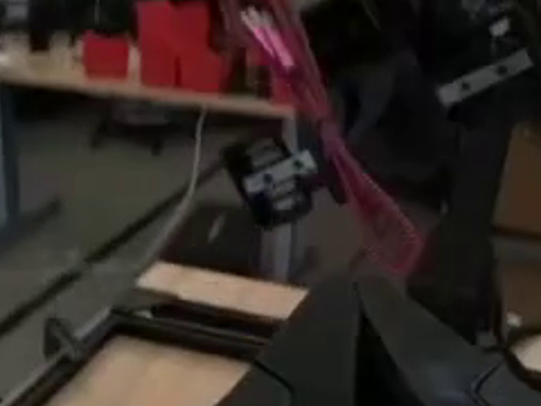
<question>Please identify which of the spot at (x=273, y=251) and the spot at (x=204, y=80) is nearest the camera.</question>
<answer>The spot at (x=204, y=80).</answer>
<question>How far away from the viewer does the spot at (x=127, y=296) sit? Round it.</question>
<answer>Looks like 0.9m.</answer>
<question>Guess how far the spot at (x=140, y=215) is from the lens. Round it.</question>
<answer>It's about 3.5m away.</answer>
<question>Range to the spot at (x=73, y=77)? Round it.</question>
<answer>The depth is 2.5m.</answer>
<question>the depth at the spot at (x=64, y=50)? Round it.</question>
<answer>I'd say 2.9m.</answer>
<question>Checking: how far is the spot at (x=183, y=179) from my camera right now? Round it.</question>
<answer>Its depth is about 4.0m.</answer>
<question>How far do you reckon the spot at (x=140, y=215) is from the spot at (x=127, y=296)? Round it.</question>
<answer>That's roughly 2.6m.</answer>
